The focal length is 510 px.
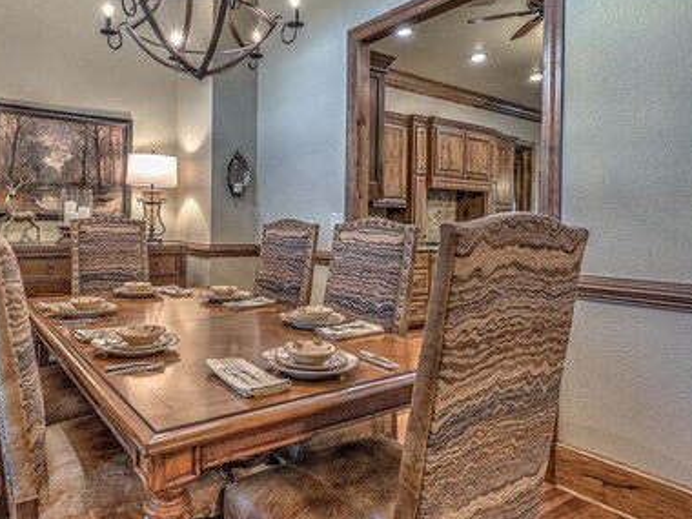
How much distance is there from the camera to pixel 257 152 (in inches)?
165

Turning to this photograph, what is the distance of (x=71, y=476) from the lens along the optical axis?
3.68 ft

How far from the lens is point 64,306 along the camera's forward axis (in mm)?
1854

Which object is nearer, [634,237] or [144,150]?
[634,237]

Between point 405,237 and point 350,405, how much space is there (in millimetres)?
990

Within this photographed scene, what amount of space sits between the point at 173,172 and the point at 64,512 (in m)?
3.06

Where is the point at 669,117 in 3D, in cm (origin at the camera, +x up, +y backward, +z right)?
(51, -211, 114)

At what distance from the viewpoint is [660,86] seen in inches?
84.0

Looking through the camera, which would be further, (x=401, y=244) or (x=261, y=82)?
(x=261, y=82)

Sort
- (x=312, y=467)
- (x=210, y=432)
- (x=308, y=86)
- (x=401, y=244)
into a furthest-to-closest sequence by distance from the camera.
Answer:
(x=308, y=86) > (x=401, y=244) > (x=312, y=467) > (x=210, y=432)

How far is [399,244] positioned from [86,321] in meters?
1.23

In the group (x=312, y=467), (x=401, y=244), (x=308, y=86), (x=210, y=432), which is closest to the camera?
(x=210, y=432)

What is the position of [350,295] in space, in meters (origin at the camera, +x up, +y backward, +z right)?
(-0.16, -2.21, 0.01)

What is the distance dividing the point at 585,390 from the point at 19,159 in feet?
12.5

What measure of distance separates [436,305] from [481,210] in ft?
18.9

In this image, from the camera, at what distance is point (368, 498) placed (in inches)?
45.2

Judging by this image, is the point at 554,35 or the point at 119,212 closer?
the point at 554,35

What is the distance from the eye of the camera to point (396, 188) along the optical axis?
5.33 m

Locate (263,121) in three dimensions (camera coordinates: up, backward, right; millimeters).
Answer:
(1131, -4157, -697)

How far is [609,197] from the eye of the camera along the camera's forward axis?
226 centimetres

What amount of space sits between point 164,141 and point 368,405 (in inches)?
147

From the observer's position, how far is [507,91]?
20.8 ft

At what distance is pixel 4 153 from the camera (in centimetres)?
340
